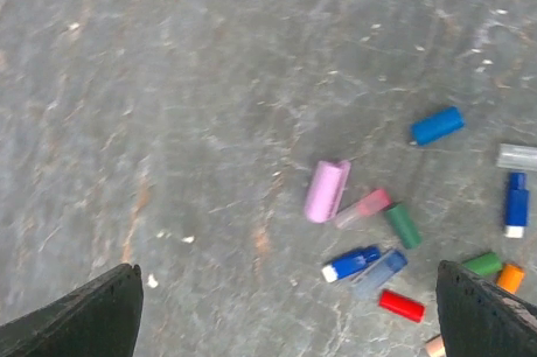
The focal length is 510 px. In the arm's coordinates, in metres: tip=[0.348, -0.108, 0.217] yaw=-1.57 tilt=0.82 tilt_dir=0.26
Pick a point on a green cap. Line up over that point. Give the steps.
Green cap: at (397, 218)
Going straight down, the gripper lands at: (368, 207)
Gap right in the picture ≈ 0.020 m
Gap up in the picture ≈ -0.008 m
Picture right, in the arm's axes = (cos(yaw), sin(yaw)) = (cos(-1.57), sin(-1.57)) = (0.001, -1.000)
Picture up, in the arm's axes = (-sin(yaw), cos(yaw)) = (1.000, 0.001)
Move = gap right × picture right + gap up × picture up = 0.020 × (0.001, -1.000) + (-0.008) × (1.000, 0.001) = (-0.008, -0.020) m
Target = tip + move = (0.348, -0.108) + (-0.008, -0.020) = (0.340, -0.128) m
Distance to move = √((-0.008)² + (-0.020)²) = 0.022 m
Lined up to begin with (within 0.02 m)? 0.022 ≥ 0.02, so no
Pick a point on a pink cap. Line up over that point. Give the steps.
Pink cap: at (332, 172)
Going straight down, the gripper lands at: (368, 207)
Gap right in the picture ≈ -0.021 m
Gap up in the picture ≈ 0.024 m
Picture right, in the arm's axes = (cos(yaw), sin(yaw)) = (cos(-1.57), sin(-1.57)) = (0.001, -1.000)
Picture up, in the arm's axes = (-sin(yaw), cos(yaw)) = (1.000, 0.001)
Move = gap right × picture right + gap up × picture up = -0.021 × (0.001, -1.000) + 0.024 × (1.000, 0.001) = (0.024, 0.021) m
Target = tip + move = (0.348, -0.108) + (0.024, 0.021) = (0.372, -0.087) m
Distance to move = √(0.024² + 0.021²) = 0.032 m
Lined up to begin with (within 0.02 m)? 0.032 ≥ 0.02, so no
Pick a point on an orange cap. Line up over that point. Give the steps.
Orange cap: at (507, 272)
Going straight down, the gripper lands at: (368, 207)
Gap right in the picture ≈ 0.091 m
Gap up in the picture ≈ -0.041 m
Picture right, in the arm's axes = (cos(yaw), sin(yaw)) = (cos(-1.57), sin(-1.57)) = (0.001, -1.000)
Picture up, in the arm's axes = (-sin(yaw), cos(yaw)) = (1.000, 0.001)
Move = gap right × picture right + gap up × picture up = 0.091 × (0.001, -1.000) + (-0.041) × (1.000, 0.001) = (-0.041, -0.091) m
Target = tip + move = (0.348, -0.108) + (-0.041, -0.091) = (0.307, -0.199) m
Distance to move = √((-0.041)² + (-0.091)²) = 0.100 m
Lined up to begin with (within 0.02 m)? 0.100 ≥ 0.02, so no
